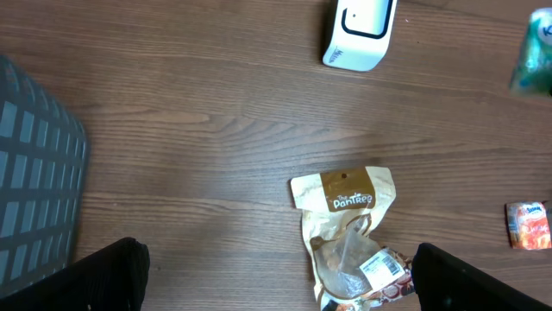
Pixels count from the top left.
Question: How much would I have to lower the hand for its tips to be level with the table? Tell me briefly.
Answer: The drop is 12.6 inches.

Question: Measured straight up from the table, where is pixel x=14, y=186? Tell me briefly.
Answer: It's 6.5 inches up.

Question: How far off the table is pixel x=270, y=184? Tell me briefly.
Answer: Its height is 0.0 inches.

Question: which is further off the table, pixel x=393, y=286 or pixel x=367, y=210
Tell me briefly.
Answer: It's pixel x=393, y=286.

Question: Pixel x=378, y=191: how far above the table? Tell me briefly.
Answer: Its height is 1.9 inches.

